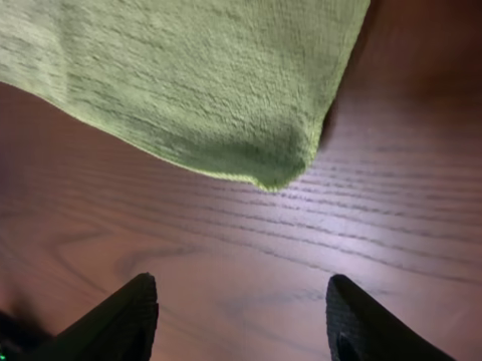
### Advance the TCP 17cm along its approach direction: would it remain short of the cloth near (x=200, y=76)?
No.

### Identify whether the cloth is left or right of the gripper in the image.
left

